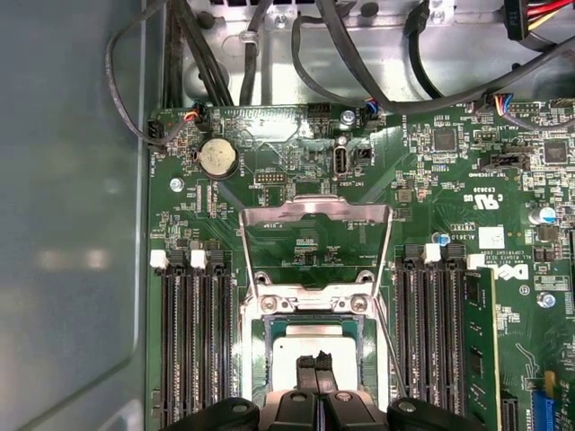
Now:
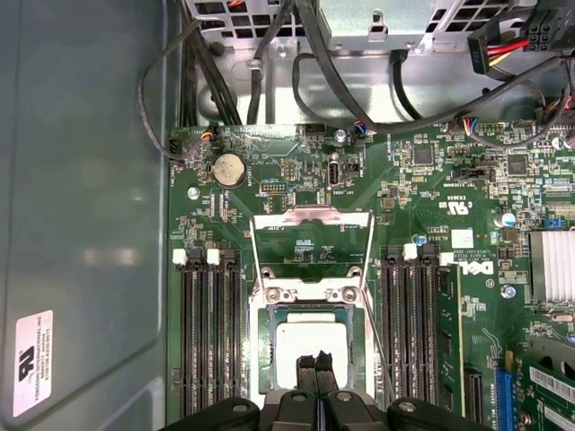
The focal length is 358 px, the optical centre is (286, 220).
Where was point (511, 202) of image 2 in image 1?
[549, 195]
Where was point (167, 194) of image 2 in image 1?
[146, 186]
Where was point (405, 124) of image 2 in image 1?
[425, 103]
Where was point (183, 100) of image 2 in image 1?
[167, 79]
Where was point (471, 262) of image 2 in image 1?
[501, 265]
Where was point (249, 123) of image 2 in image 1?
[242, 104]
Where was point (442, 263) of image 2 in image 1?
[470, 267]
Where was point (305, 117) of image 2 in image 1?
[308, 96]
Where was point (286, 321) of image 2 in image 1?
[284, 334]
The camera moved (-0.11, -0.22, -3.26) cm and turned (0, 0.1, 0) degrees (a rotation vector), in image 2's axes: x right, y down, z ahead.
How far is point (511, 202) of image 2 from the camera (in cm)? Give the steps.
In image 1: (549, 195)
Lens distortion: small
With the camera's turn undone = (549, 195) rotated by (0, -0.1, 0) degrees = (548, 195)
Shift in x = 548 − 511 = 37 px
Pixels from centre = 548 − 286 = 262 px
Depth = (focal length × move right − pixels from centre × move ahead) / shift = (358 × (-0.11) − 262 × (-3.26)) / 37 = (-39.38 − (-854.12)) / 37 = 814.74 / 37 = 22.0 cm
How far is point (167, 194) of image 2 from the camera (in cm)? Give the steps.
In image 1: (146, 186)
Lens distortion: small
With the camera's turn undone = (146, 186) rotated by (0, -0.1, 0) degrees = (145, 186)
Shift in x = 145 − 167 = -22 px
Pixels from centre = 145 − 286 = -141 px
Depth = (focal length × move right − pixels from centre × move ahead) / shift = (358 × (-0.11) − (-141) × (-3.26)) / (-22) = (-39.38 − 459.66) / (-22) = -499.04 / (-22) = 22.7 cm
